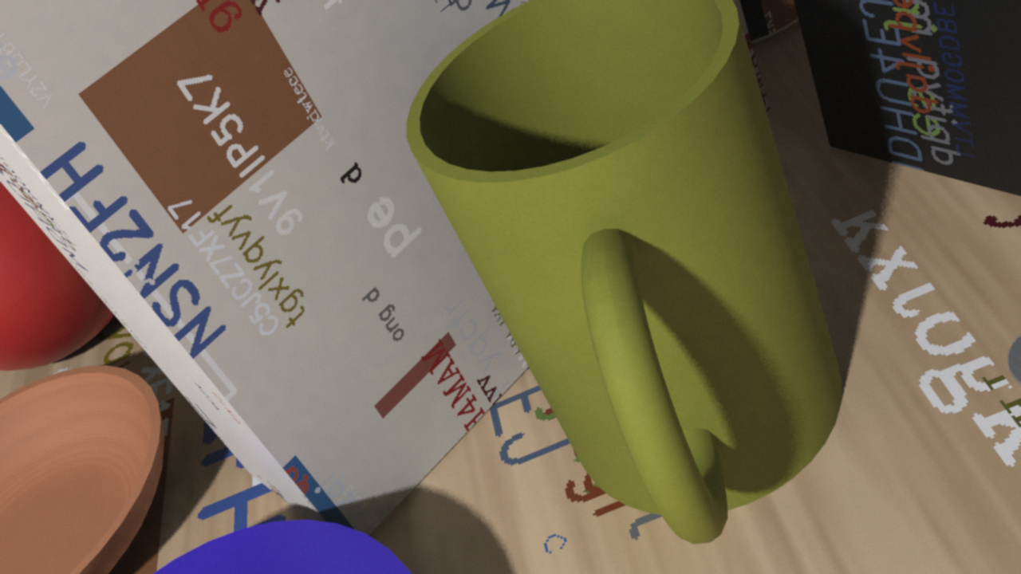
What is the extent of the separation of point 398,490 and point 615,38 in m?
0.129

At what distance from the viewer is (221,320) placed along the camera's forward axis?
24.3 centimetres

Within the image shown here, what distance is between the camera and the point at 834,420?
0.259 m

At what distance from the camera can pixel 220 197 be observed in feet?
0.770

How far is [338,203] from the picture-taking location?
255mm

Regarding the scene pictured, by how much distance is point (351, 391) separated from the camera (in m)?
0.272

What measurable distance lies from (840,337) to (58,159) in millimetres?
185

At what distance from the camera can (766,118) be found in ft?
0.726

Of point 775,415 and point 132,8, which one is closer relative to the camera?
point 132,8

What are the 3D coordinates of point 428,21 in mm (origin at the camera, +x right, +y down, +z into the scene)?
(-19, -62, 258)

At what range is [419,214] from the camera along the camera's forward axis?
10.70 inches

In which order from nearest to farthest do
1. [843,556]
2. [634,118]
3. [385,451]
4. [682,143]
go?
[682,143]
[843,556]
[634,118]
[385,451]

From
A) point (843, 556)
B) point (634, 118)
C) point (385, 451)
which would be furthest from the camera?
point (385, 451)

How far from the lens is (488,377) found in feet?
0.994

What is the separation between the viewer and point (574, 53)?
0.250 metres

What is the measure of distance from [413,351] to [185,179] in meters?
0.079

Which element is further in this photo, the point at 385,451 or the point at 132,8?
the point at 385,451

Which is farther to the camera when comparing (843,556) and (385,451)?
(385,451)

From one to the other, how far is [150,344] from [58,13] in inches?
3.82

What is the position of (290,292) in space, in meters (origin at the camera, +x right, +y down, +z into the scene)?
(-0.050, 0.001, 0.253)

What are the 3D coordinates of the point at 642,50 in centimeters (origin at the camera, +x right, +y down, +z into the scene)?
(2.9, -5.3, 24.7)

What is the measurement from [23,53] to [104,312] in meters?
0.208

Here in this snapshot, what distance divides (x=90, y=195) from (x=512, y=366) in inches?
5.11
